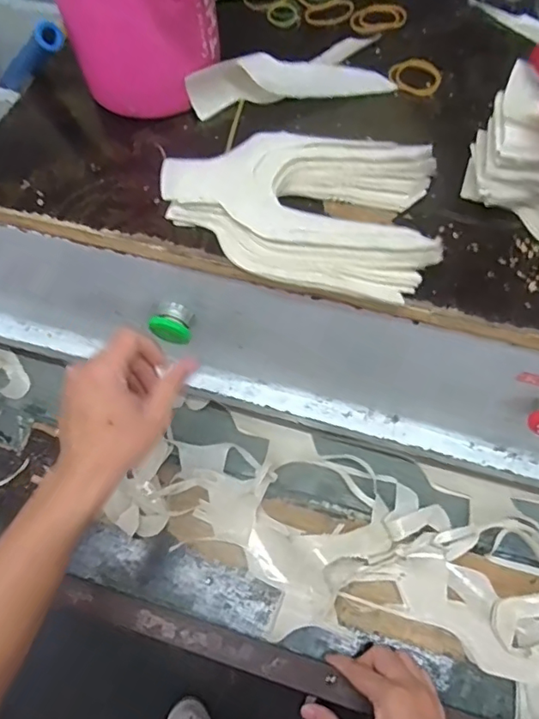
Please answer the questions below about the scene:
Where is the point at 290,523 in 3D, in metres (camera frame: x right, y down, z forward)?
(0.023, 0.179, 0.585)

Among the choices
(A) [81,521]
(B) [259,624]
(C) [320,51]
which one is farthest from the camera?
(B) [259,624]

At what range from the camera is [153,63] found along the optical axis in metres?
0.411

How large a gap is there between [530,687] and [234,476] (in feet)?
1.141

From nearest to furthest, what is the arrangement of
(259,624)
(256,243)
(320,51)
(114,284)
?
(256,243) → (320,51) → (259,624) → (114,284)

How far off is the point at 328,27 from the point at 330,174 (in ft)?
0.689

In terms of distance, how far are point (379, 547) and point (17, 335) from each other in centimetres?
46.8

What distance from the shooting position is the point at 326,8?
0.521m

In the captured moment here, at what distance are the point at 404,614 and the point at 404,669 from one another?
70mm

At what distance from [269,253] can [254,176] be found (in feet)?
0.209

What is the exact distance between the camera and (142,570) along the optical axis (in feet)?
1.876

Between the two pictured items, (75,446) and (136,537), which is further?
(136,537)

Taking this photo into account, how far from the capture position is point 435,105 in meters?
0.452

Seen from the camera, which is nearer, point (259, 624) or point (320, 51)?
point (320, 51)

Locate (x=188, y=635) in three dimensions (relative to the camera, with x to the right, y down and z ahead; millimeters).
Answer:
(-78, 264, 513)

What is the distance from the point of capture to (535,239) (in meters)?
0.380

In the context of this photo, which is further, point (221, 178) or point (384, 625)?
point (384, 625)

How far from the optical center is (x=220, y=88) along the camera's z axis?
17.43 inches

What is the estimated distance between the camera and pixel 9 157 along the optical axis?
0.441m

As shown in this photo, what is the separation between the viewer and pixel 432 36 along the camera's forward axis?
0.495 meters

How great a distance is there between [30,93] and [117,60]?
0.118m

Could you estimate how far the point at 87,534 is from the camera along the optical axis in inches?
23.03

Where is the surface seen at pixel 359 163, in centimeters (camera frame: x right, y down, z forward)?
(6.6, -14.5, 39.5)
